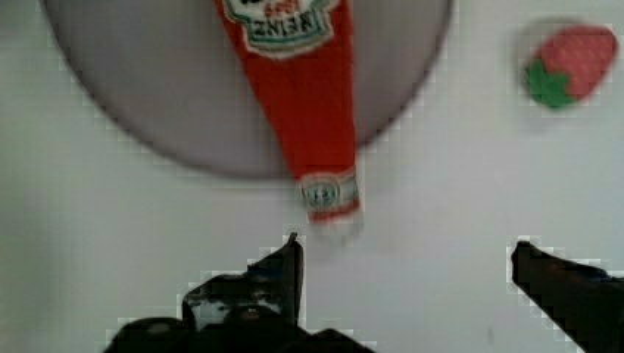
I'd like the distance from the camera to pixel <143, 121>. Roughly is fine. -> 0.29 meters
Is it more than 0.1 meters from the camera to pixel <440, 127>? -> yep
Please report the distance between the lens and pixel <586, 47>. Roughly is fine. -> 0.28 meters
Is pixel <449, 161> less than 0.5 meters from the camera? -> yep
